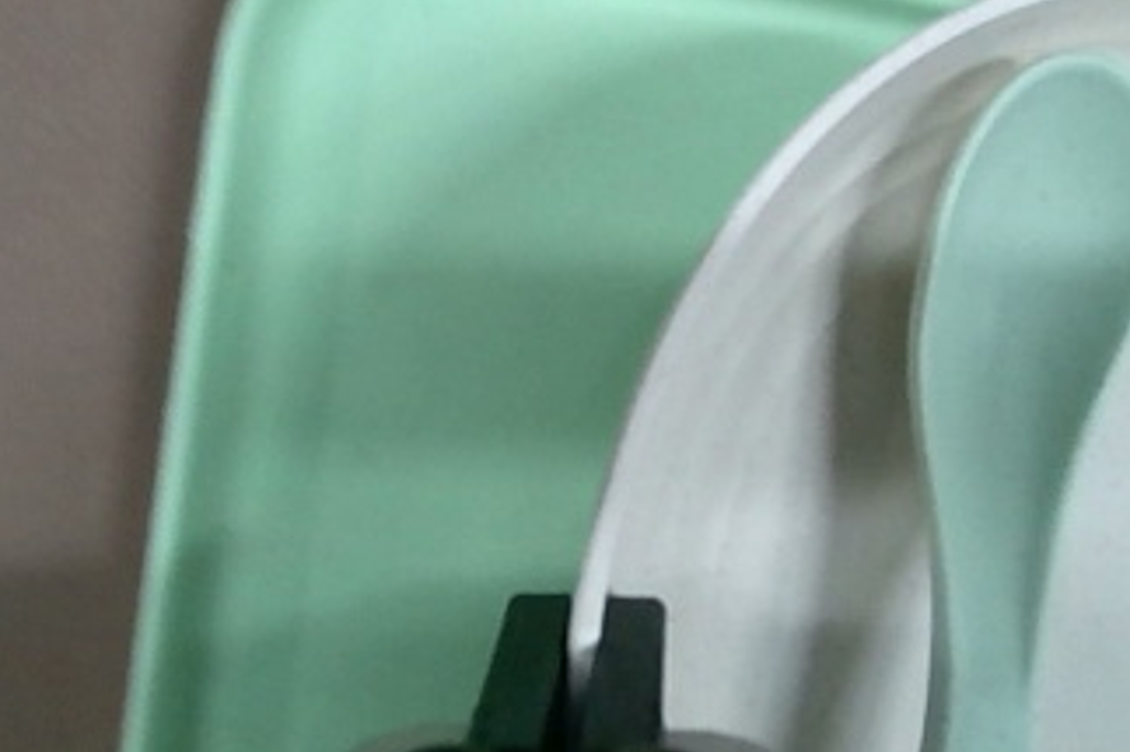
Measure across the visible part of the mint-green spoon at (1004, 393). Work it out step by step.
Real size ≈ 9.4 cm
Edge pixels: (927, 711), (1087, 56)
Apparent size = √((1087 - 927)² + (711 - 56)²) = 674 px
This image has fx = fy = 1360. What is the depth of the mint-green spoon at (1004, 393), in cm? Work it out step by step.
Distance from the camera = focal length × real size / apparent size = 1360 × 9.4 / 674 = 19.0 cm
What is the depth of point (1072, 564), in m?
0.204
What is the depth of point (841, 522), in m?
0.187
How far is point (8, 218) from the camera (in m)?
0.200
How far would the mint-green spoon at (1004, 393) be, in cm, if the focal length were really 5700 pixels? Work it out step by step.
Distance from the camera = focal length × real size / apparent size = 5700 × 9.4 / 674 = 79.5 cm
